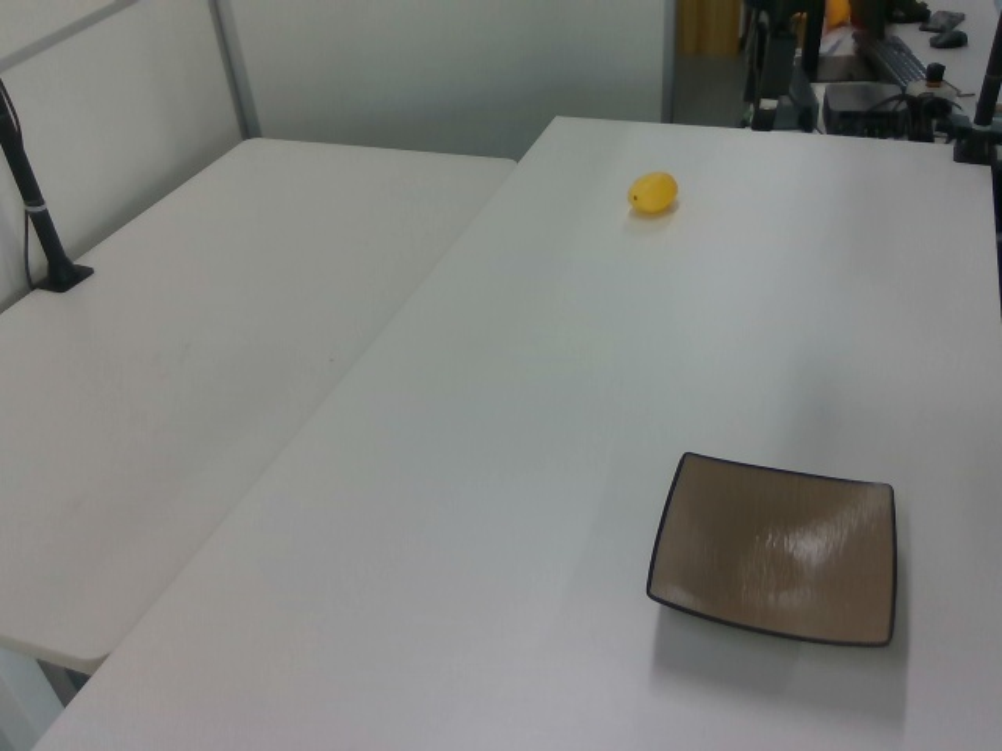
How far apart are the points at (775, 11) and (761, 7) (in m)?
0.015
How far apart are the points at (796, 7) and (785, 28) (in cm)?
2.2
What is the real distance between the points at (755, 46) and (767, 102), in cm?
5.9
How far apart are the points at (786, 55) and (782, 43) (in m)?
0.013
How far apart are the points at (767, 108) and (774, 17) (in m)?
0.087
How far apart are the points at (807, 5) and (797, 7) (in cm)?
1.1
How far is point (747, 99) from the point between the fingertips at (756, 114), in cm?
4.4
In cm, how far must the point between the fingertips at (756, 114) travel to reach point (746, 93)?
4.5
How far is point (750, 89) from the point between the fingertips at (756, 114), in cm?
4.6
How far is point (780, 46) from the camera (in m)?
0.930
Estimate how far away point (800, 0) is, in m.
0.936
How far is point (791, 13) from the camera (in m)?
0.941
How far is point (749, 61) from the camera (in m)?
1.049
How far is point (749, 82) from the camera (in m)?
1.063
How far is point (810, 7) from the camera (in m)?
0.947
